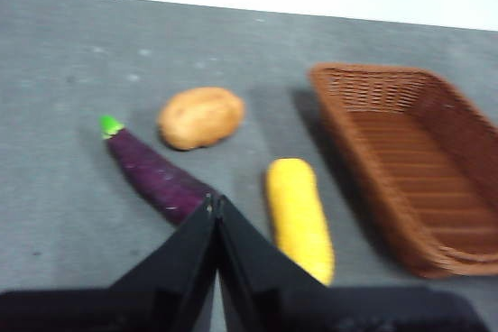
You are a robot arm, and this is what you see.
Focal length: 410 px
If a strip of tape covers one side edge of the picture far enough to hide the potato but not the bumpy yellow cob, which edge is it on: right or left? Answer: left
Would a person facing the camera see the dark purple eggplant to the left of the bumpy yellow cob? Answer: no
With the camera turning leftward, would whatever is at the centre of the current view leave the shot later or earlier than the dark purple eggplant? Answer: earlier
